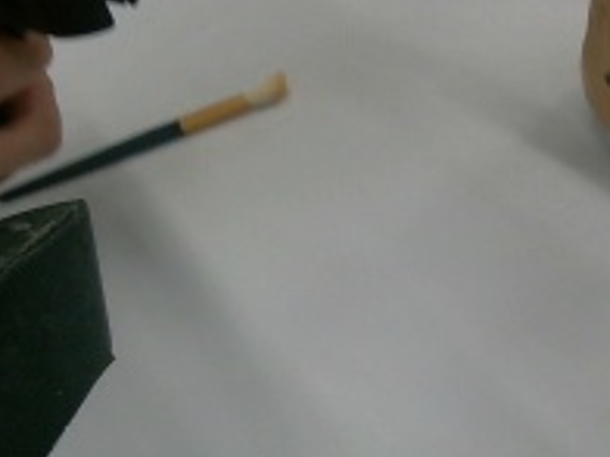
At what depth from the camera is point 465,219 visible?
0.240 m

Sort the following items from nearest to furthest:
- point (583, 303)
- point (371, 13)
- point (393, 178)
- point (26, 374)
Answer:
point (26, 374), point (583, 303), point (393, 178), point (371, 13)

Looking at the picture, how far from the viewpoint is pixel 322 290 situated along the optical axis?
24.9 centimetres

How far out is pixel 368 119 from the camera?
0.290 m

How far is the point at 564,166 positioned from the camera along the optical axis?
0.234 meters

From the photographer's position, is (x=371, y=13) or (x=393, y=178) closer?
(x=393, y=178)

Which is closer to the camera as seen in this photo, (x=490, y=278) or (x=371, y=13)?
(x=490, y=278)

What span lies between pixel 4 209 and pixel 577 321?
0.282 meters

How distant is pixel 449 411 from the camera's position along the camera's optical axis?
0.202 meters

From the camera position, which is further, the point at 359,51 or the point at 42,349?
the point at 359,51

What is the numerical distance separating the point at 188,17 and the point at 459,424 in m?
0.289

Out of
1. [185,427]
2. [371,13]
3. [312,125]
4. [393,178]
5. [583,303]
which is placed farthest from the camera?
[371,13]

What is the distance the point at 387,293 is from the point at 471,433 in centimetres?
5.9

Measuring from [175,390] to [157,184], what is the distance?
108 millimetres

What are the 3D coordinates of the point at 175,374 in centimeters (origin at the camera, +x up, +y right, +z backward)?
(-5.4, -4.7, -25.7)

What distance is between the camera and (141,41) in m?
0.403

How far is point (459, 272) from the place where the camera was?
0.228 metres

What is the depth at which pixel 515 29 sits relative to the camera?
0.284 m

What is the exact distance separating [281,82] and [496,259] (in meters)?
0.147

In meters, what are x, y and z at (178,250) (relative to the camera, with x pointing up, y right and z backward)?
(-0.009, -0.052, -0.294)

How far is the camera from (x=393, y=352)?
8.74 inches

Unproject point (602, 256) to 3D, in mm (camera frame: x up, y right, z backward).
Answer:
(-9, 96, -209)

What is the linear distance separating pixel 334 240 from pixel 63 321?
0.604 ft
